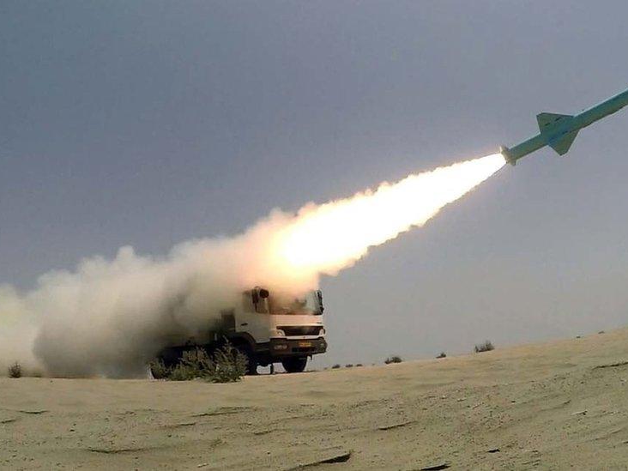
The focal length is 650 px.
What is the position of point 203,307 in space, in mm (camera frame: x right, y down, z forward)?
(-3355, 2195, 19669)

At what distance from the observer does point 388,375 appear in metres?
11.0

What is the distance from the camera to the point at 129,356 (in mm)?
21039

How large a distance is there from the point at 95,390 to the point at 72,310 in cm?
1320

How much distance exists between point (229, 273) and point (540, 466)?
15564mm

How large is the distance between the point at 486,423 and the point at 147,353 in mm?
16096

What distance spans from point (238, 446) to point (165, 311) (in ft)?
47.8

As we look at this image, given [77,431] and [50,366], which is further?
[50,366]

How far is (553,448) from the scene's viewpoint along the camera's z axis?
532 cm

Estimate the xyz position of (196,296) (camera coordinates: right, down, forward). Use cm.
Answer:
(-360, 187, 1986)

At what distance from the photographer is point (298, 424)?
7.25 meters

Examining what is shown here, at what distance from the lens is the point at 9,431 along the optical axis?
22.8 feet

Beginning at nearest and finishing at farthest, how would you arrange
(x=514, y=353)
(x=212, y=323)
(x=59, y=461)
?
(x=59, y=461) < (x=514, y=353) < (x=212, y=323)

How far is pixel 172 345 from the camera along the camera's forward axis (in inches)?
798

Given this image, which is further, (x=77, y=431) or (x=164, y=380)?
(x=164, y=380)

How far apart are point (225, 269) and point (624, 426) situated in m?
15.5

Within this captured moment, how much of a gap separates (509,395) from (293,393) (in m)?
3.43

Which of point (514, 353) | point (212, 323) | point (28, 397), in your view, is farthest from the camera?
point (212, 323)

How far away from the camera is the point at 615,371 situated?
7591 mm

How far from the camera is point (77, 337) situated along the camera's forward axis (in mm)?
21640

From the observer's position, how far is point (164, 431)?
278 inches

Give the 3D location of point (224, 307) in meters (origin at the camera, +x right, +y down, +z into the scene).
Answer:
(-2.68, 2.15, 19.29)

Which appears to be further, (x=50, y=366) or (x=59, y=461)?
(x=50, y=366)
